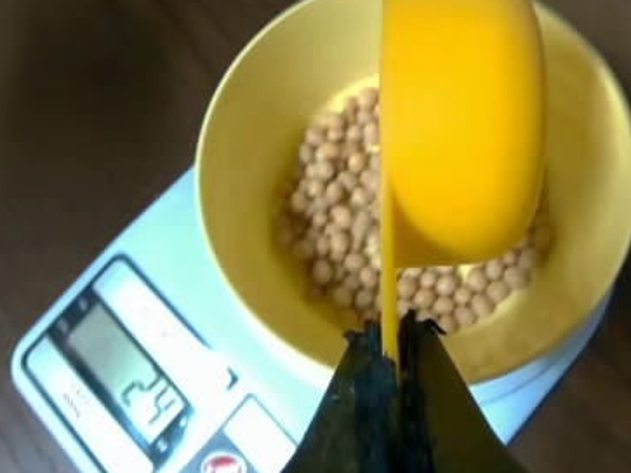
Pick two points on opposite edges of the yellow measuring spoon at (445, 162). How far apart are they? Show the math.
Real size ≈ 2.9 cm
Edge pixels: (383, 162), (543, 162)
Size in the image = 543 - 383 = 160 px
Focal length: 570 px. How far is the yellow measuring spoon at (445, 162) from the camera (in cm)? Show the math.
Depth = focal length * real size / size in the image = 570 * 2.9 / 160 = 10.3 cm
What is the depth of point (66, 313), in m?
0.210
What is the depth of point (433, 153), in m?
0.097
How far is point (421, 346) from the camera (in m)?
0.082
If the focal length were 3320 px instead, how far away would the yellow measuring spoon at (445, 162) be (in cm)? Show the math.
Depth = focal length * real size / size in the image = 3320 * 2.9 / 160 = 60.2 cm
